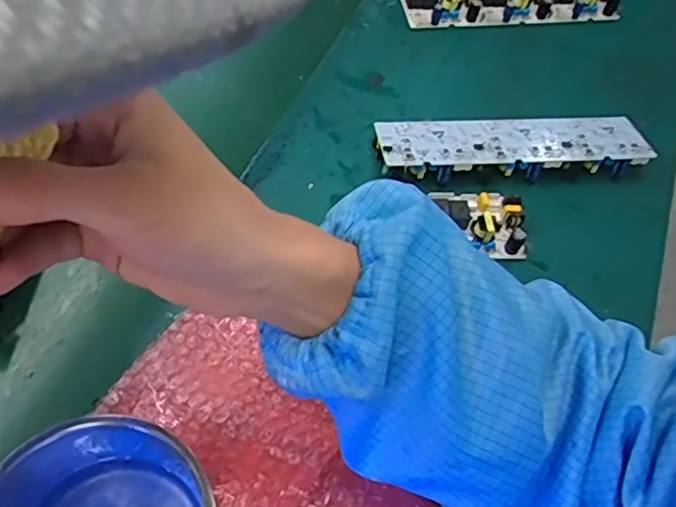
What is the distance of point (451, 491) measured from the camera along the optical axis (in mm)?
313

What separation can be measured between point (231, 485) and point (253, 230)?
0.215m

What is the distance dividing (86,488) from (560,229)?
0.403 metres

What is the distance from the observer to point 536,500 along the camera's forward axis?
340 millimetres

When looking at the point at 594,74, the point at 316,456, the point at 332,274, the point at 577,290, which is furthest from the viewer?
the point at 594,74

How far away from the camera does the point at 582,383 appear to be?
0.334 meters

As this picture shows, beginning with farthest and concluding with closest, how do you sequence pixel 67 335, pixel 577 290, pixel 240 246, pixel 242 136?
pixel 242 136
pixel 577 290
pixel 67 335
pixel 240 246

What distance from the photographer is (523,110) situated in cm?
88.3

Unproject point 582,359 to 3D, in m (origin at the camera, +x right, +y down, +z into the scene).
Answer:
(0.131, 0.057, 0.339)

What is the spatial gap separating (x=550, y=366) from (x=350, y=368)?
12.2 cm

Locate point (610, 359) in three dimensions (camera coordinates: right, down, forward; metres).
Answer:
(0.150, 0.058, 0.347)

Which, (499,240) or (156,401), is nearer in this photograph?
(156,401)

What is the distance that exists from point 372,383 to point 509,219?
0.299 meters

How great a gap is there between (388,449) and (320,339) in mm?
83

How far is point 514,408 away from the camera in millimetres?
303

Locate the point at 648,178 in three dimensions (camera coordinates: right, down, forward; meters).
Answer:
(0.277, -0.067, 0.565)

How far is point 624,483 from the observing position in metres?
0.318

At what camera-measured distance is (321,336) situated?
0.274m

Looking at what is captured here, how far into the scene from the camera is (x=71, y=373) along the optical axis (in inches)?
17.85

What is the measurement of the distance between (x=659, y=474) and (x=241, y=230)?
0.237 m

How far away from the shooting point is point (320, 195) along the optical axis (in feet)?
1.741

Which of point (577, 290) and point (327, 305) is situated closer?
point (327, 305)
